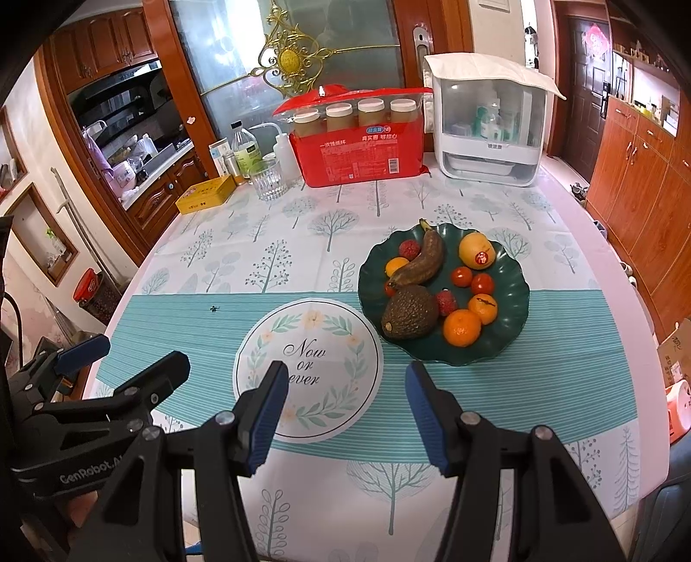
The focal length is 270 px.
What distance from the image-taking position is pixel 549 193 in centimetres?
46.5

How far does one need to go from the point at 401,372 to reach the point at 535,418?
18.0cm

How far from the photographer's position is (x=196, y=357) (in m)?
0.359

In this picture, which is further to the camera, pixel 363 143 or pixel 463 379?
pixel 363 143

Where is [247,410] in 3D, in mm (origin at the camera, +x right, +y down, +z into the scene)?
(-35, 40, 83)

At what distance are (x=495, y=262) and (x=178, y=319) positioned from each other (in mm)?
545

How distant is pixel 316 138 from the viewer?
1.558 ft

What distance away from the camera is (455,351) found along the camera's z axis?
28.2 centimetres

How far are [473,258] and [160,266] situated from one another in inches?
26.54

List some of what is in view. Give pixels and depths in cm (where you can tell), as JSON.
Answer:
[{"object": "browned banana", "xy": [421, 260], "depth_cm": 34.0}, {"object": "small yellow fruit", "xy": [395, 265]}, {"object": "white lidded container", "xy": [488, 138], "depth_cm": 42.3}, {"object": "yellow tin", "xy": [206, 197], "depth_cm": 63.8}, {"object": "avocado", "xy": [408, 312], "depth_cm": 28.3}, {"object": "ribbed glass", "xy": [269, 180]}]

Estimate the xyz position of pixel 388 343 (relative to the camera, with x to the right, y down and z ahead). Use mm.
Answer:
(50, 54, 304)

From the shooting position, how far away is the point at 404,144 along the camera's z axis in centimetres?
48.6

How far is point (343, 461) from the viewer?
0.247 metres

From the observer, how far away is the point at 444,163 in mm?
517

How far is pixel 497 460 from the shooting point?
5.5cm

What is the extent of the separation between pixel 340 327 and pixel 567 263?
0.410 meters

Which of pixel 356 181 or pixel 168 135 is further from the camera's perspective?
pixel 168 135
